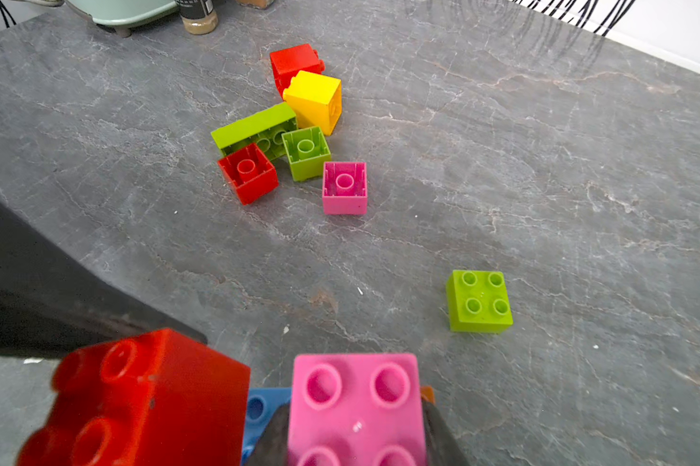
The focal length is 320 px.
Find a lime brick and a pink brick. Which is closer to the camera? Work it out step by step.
Lime brick: at (304, 142), depth ~ 25.1 cm
Pink brick: at (355, 439), depth ~ 7.3 cm
Compare the depths: 7.3 < 25.1
Closer: pink brick
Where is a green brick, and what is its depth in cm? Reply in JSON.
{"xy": [475, 289], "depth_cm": 19.6}
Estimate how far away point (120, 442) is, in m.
0.07
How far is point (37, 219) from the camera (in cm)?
23.8
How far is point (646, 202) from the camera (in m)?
0.26
